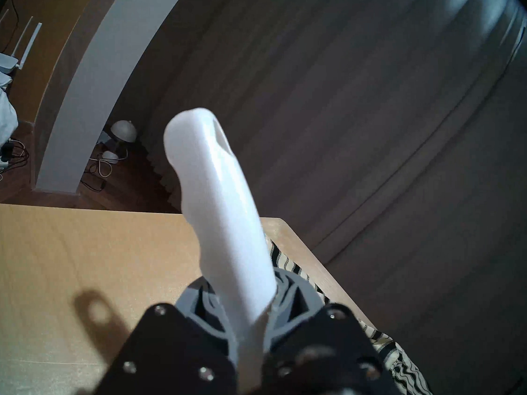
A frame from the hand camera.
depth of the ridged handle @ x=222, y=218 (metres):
0.090
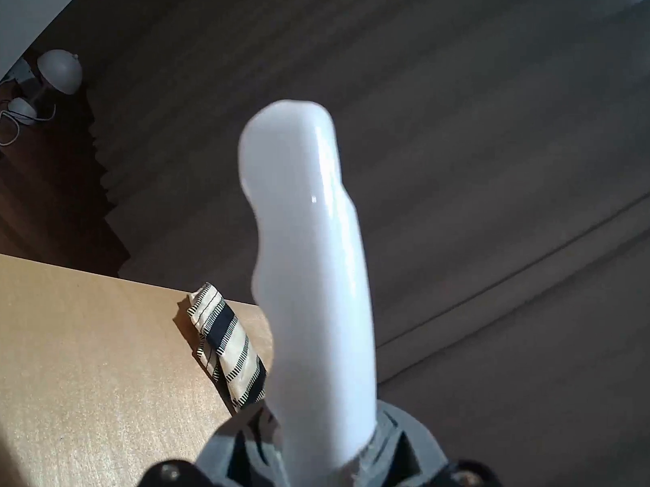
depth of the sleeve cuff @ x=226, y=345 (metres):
0.290
